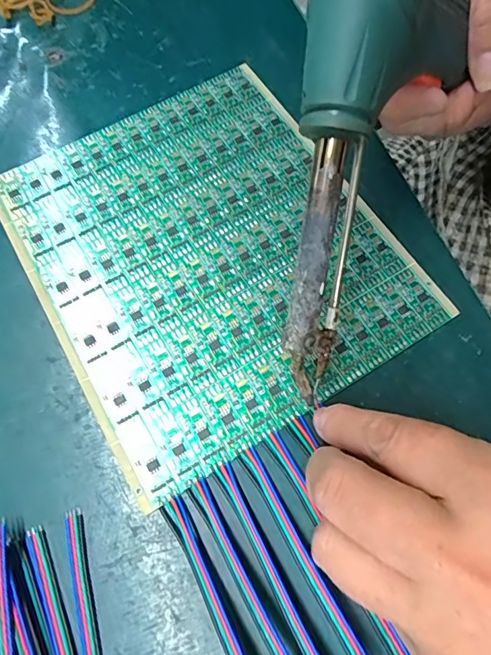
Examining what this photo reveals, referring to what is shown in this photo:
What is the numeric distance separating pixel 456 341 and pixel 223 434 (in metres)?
0.114

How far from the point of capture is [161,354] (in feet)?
0.711

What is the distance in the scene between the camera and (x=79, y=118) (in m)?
0.271

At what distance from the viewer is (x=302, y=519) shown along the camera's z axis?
191 millimetres

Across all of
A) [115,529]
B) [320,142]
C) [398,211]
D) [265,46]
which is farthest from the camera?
[265,46]

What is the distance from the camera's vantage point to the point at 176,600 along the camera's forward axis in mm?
183

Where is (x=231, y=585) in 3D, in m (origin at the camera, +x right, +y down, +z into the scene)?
(-0.005, 0.100, 0.185)

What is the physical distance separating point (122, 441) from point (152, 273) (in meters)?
0.081

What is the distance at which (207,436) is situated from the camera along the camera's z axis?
0.202 m

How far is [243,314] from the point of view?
22.2cm

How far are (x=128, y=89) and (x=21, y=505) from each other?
9.11 inches

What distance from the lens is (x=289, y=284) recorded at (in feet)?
0.744

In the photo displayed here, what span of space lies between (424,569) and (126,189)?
0.218 metres

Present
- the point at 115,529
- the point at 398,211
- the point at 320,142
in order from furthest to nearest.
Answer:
the point at 398,211 → the point at 115,529 → the point at 320,142

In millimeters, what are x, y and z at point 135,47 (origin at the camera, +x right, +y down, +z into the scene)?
(-70, -178, 294)

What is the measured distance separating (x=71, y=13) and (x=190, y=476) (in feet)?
0.993

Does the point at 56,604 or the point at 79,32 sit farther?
the point at 79,32

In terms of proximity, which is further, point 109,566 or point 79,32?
point 79,32

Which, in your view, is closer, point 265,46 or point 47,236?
point 47,236

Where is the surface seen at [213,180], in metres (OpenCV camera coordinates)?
(-0.017, -0.080, 0.251)

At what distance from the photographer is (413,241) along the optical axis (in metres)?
0.232

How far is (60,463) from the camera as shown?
20.2 cm

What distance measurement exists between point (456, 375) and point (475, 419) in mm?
20
